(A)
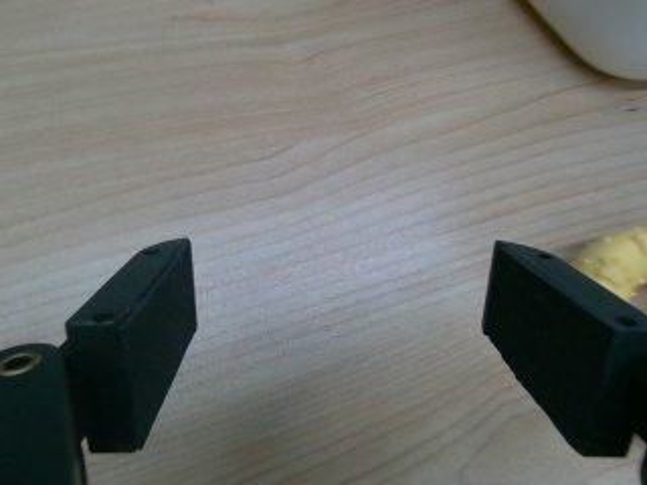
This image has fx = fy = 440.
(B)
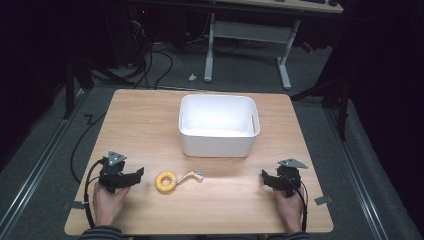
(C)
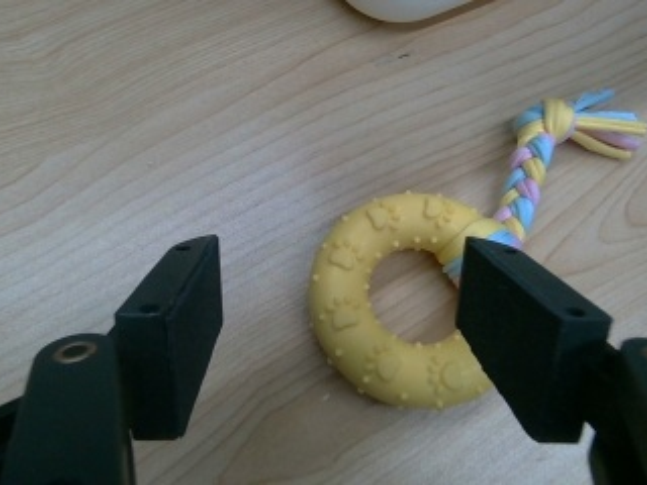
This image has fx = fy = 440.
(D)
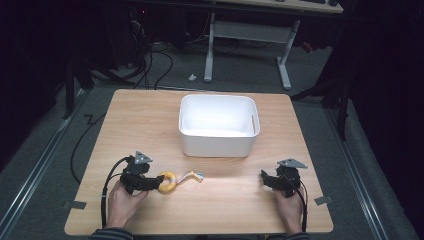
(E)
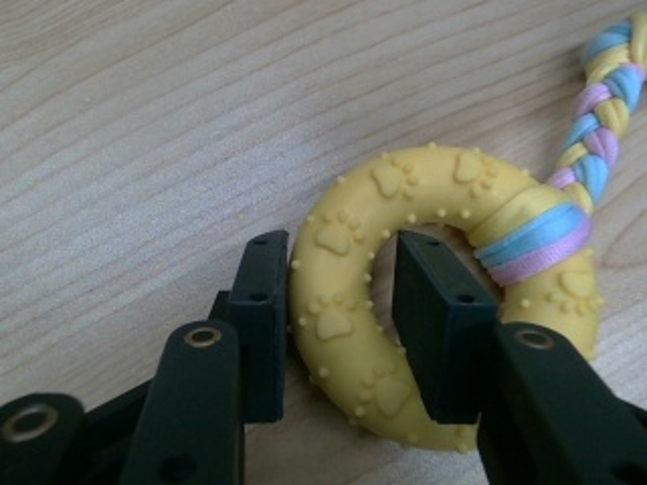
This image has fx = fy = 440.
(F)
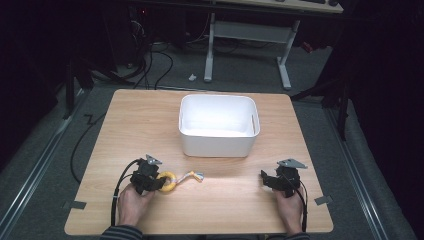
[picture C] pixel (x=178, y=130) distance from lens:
0.169m
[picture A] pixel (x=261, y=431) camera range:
0.130m
